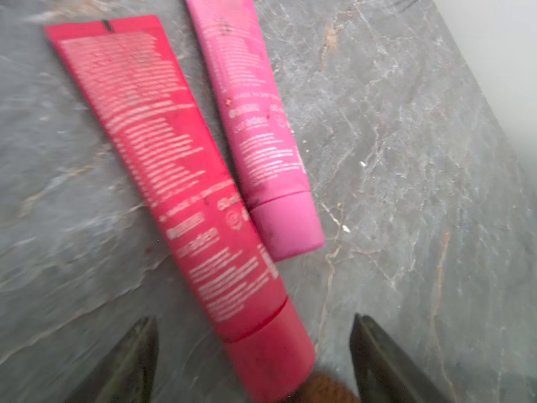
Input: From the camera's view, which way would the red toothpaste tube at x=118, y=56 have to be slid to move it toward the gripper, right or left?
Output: Right.
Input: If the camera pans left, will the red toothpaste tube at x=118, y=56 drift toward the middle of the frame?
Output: Yes.
